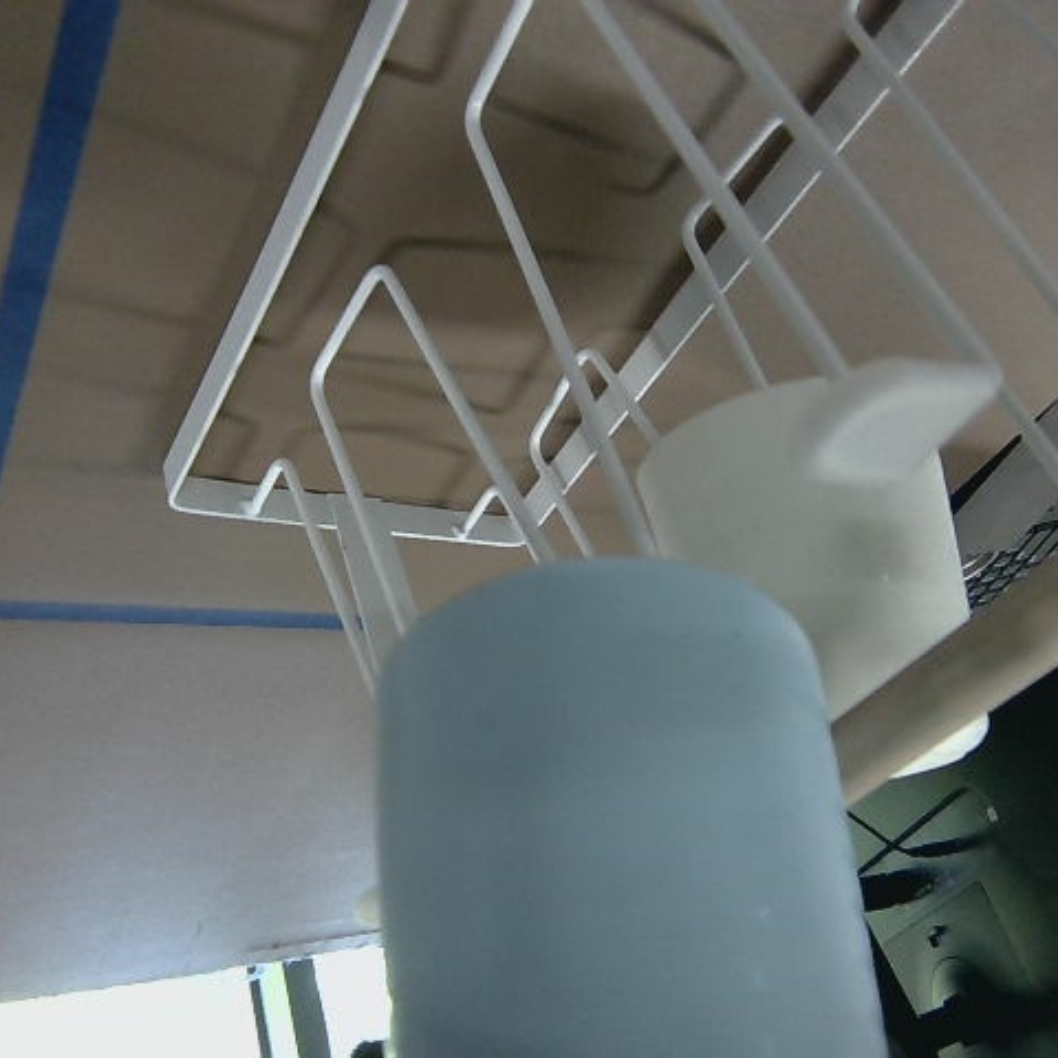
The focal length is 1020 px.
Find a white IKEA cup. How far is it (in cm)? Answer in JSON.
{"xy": [616, 865], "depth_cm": 11.2}
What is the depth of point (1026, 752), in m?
0.574
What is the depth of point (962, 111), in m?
0.300
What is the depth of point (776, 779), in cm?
12.2
